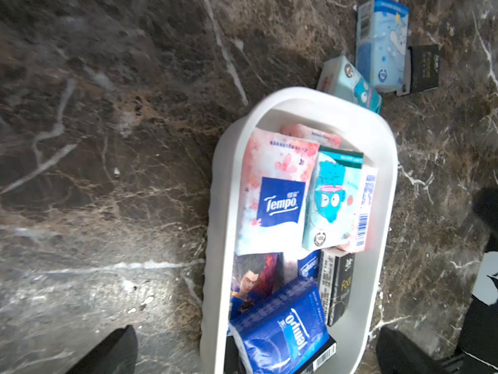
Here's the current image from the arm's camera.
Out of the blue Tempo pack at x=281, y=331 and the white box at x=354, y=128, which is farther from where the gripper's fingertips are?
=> The white box
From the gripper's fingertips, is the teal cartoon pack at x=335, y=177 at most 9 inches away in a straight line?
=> Yes
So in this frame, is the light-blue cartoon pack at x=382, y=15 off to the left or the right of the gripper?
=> Right
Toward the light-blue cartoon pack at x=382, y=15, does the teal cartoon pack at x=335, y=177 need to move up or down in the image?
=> Up
